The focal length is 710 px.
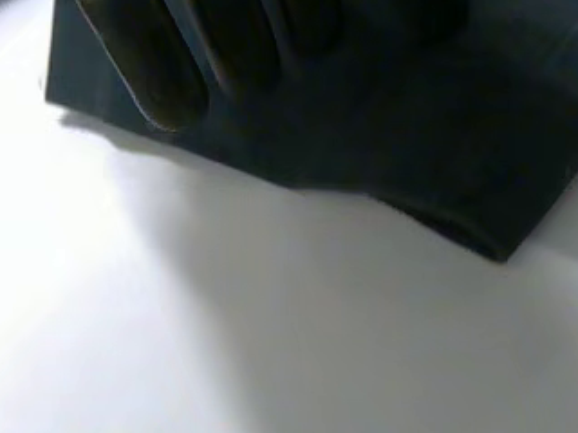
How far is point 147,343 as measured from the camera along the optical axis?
0.642 feet

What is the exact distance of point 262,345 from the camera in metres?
0.183

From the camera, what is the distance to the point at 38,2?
12.31 inches

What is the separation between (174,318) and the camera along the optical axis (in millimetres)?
197

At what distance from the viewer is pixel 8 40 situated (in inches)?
11.87
